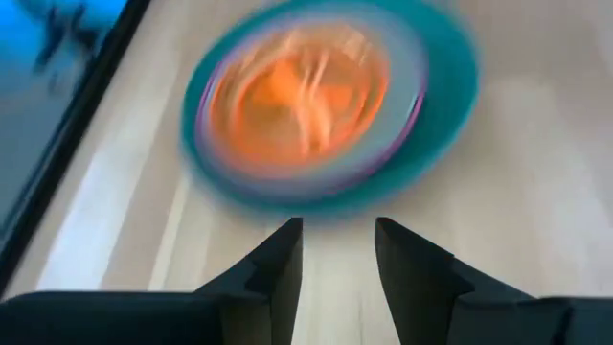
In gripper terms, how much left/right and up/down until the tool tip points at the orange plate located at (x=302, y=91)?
Left 1.7 centimeters, up 3.1 centimeters.
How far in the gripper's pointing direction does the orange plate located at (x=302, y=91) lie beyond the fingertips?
About 18.9 centimeters.
